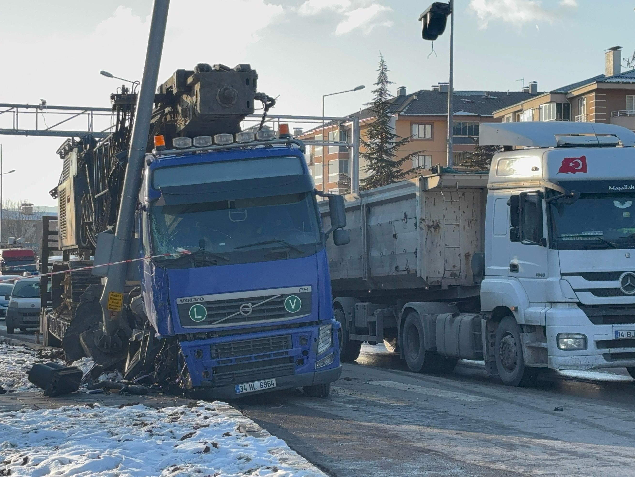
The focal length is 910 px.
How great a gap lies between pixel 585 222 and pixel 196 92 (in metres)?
5.57

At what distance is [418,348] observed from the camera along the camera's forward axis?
1531cm

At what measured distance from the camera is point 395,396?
11993mm

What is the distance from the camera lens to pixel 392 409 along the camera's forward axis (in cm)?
1078

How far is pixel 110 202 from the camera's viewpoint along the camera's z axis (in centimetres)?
1541

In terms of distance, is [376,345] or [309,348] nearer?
[309,348]

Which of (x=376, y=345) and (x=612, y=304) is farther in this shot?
(x=376, y=345)

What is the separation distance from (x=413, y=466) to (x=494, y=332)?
622 centimetres

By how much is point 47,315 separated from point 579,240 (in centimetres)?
1263

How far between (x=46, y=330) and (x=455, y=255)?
10.2 meters

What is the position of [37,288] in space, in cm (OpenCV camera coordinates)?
(-899, 161, 2888)

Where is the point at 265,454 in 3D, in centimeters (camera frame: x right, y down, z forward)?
(-42, 177, 747)

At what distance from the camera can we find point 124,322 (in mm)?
13237

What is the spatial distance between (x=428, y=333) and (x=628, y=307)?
368 centimetres

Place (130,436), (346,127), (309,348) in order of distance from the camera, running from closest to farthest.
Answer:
(130,436) → (309,348) → (346,127)

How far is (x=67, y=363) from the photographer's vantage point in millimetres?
14350

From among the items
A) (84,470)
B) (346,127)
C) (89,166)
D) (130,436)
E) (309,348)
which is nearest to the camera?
(84,470)

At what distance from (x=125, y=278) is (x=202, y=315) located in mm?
2699

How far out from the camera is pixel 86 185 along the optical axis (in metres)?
17.9

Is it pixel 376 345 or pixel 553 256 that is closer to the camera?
pixel 553 256

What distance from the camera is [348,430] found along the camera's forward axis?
9.28m

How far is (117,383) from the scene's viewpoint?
39.0ft

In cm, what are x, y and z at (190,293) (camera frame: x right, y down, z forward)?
(-149, 65, 1068)
